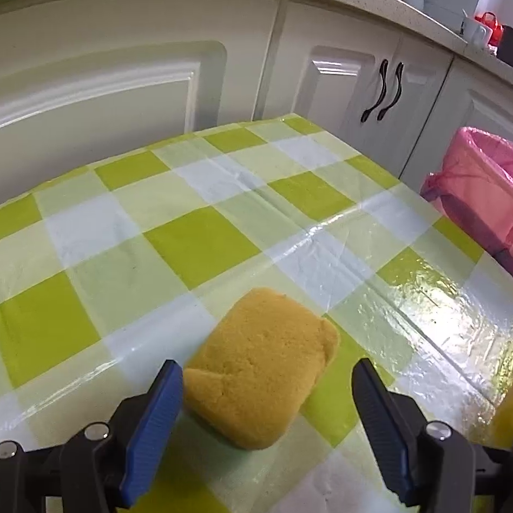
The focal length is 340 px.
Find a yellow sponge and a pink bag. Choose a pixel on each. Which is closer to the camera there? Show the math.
Yellow sponge: at (249, 380), depth ≈ 12.7 cm
Pink bag: at (490, 187), depth ≈ 26.7 cm
Depths: 12.7 < 26.7
Answer: yellow sponge
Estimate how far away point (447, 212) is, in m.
0.336
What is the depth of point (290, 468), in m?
0.134
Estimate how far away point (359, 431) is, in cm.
15.1
